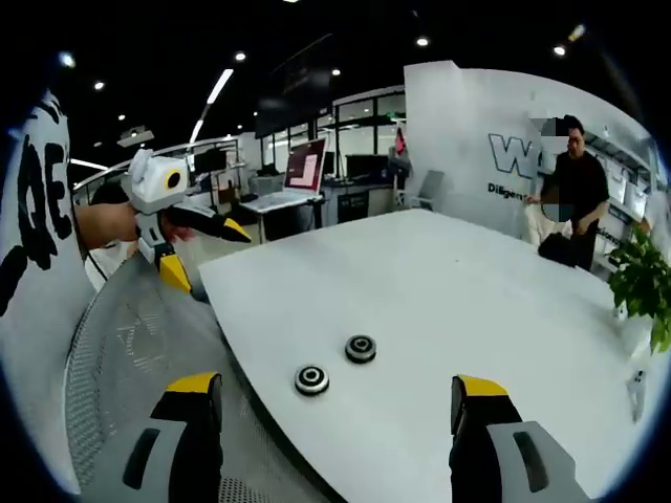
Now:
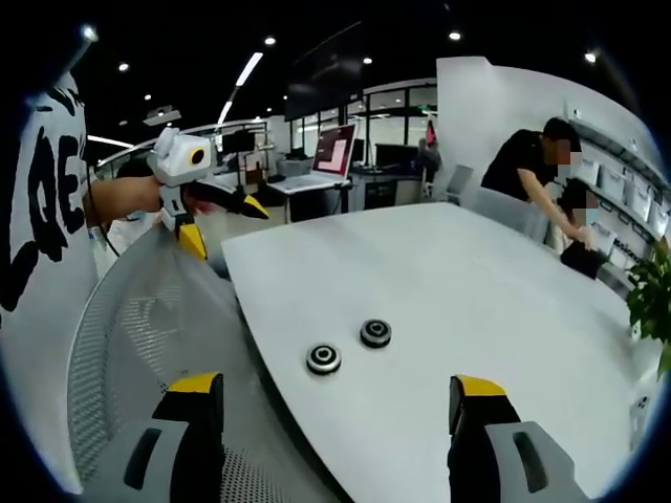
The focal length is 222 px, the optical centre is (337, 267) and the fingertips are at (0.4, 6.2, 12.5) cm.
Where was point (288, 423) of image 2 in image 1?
[283, 445]
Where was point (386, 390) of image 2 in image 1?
[377, 405]
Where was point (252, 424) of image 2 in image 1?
[245, 445]
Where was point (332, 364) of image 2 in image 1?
[321, 384]
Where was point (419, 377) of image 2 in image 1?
[409, 389]
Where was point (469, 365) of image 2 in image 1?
[462, 365]
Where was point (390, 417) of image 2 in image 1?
[384, 431]
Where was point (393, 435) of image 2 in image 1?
[389, 448]
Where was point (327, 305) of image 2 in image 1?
[309, 324]
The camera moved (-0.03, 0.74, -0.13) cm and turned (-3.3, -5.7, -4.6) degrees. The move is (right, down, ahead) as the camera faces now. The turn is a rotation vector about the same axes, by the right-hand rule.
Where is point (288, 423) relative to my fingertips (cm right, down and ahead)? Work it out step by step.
Same point in image 1: (283, 445)
Lens distortion: too large to triangulate
Estimated depth ≈ 19.8 cm
Right of the camera ≈ -5.4 cm
Down from the camera ≈ 17.4 cm
From the fingertips = (right, down, depth) - fingertips = (-5.4, 17.4, 19.8) - (0.4, 6.2, 12.5) = (-5.8, 11.2, 7.3) cm
Between the fingers? no
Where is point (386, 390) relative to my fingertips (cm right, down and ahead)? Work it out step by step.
Same point in image 1: (377, 405)
Lens distortion: too large to triangulate
Estimated depth ≈ 22.9 cm
Right of the camera ≈ 5.8 cm
Down from the camera ≈ 14.5 cm
From the fingertips = (right, down, depth) - fingertips = (5.8, 14.5, 22.9) - (0.4, 6.2, 12.5) = (5.4, 8.3, 10.4) cm
Between the fingers? no
